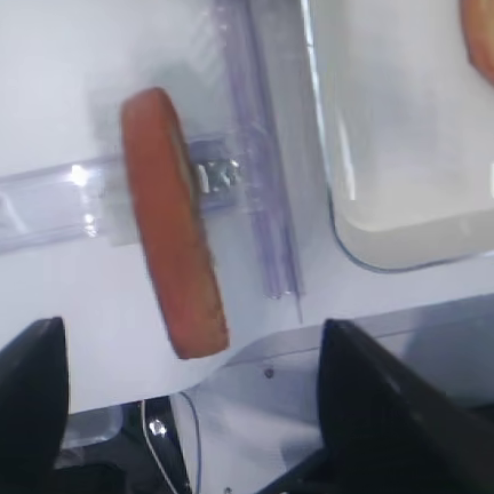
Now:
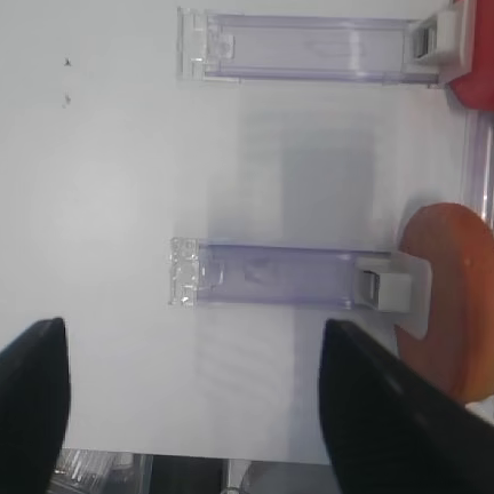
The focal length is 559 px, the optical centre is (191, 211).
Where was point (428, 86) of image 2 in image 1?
out of view
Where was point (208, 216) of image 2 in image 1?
out of view
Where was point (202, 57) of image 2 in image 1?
out of view
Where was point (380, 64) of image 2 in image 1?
out of view
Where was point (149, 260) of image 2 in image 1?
out of view
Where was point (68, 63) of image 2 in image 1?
out of view
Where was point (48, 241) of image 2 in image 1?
out of view
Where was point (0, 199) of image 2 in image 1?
out of view
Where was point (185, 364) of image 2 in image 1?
out of view
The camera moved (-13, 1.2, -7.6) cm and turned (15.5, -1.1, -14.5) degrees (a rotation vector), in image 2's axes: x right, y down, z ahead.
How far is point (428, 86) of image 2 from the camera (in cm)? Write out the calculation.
In image 1: out of view, so can't triangulate
Depth by eye ≈ 31.7 cm
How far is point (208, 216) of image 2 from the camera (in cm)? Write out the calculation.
In image 1: out of view, so can't triangulate
Depth by eye ≈ 32.5 cm
